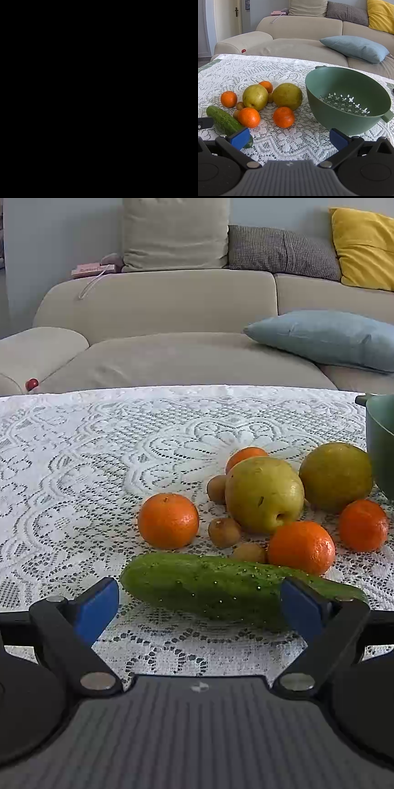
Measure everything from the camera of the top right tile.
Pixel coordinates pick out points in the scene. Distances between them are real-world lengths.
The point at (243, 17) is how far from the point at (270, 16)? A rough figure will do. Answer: 1.77 meters
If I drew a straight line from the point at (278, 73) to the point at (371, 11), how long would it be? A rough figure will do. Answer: 1.33 meters
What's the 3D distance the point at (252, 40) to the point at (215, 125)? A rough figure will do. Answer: 0.95 meters
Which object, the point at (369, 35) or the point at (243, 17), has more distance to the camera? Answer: The point at (243, 17)
